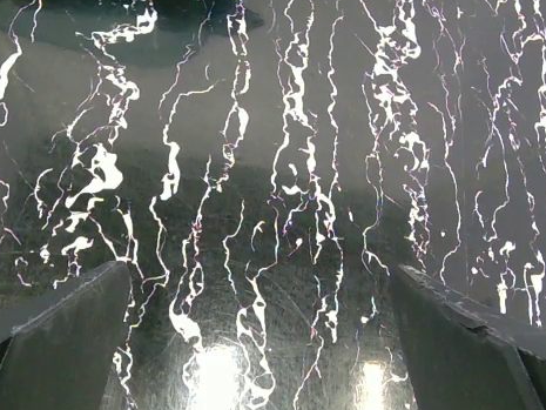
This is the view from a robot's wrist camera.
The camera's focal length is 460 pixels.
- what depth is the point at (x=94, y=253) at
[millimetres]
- about 349 millimetres
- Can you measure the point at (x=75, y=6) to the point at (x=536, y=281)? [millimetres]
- about 523 millimetres
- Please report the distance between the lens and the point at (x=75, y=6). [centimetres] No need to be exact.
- about 40 centimetres
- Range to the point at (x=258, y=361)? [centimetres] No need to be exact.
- about 37 centimetres
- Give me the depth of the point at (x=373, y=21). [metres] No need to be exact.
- about 0.51 metres
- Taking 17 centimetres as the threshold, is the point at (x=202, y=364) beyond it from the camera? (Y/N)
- Y
